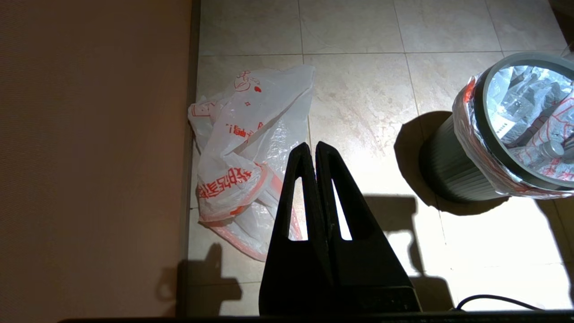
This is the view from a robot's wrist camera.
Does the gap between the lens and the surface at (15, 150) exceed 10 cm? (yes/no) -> Yes
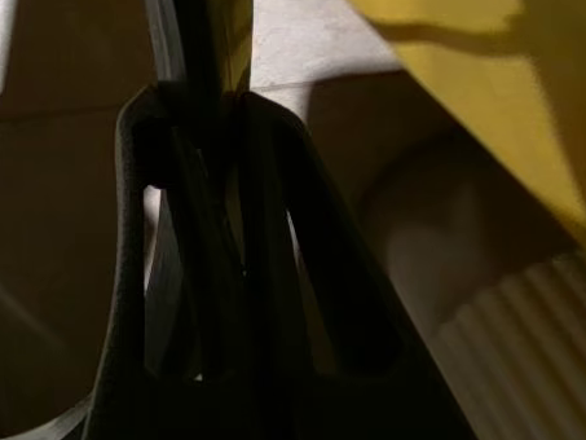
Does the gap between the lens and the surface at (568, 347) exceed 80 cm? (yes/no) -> No
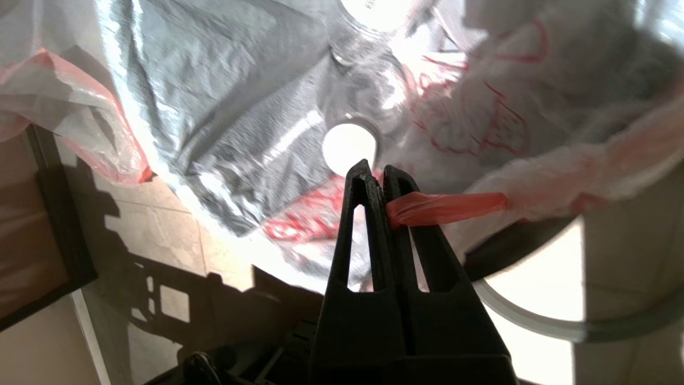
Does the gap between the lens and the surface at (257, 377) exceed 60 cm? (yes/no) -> No
